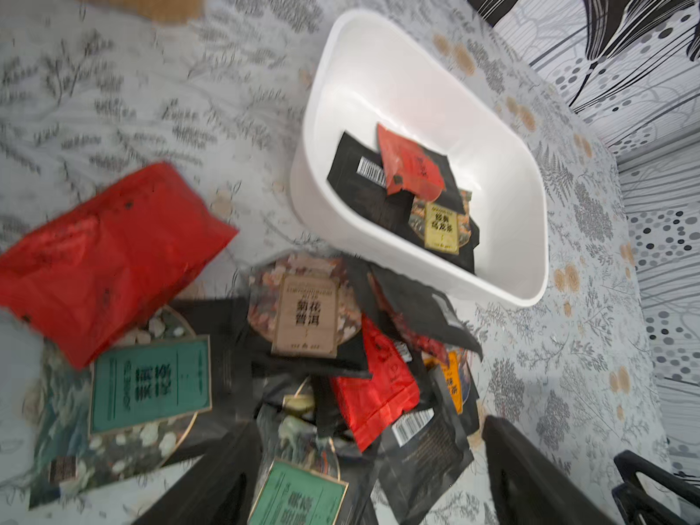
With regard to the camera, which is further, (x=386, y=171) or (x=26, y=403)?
(x=386, y=171)

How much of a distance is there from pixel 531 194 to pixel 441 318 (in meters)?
0.177

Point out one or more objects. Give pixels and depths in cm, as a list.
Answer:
- red tea bag [95, 259]: 14.3 cm

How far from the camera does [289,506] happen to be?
168mm

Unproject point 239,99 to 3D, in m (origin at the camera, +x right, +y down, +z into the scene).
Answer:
(-0.079, -0.110, 0.219)

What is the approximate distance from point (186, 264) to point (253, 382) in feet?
0.246

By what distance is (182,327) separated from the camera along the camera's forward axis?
0.171m

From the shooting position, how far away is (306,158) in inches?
6.34

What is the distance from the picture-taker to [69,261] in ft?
0.461

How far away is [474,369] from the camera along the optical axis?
0.281m

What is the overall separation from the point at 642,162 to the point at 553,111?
0.325 metres

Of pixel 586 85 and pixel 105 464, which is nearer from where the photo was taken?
pixel 105 464

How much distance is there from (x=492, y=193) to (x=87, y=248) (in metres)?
0.343

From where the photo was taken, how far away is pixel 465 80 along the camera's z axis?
37.9cm

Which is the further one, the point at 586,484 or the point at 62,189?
the point at 586,484

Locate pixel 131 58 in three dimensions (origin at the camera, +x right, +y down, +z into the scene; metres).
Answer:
(-0.133, -0.118, 0.190)

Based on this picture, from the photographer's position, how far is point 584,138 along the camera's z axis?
56.4 centimetres

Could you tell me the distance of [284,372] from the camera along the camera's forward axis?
189 millimetres
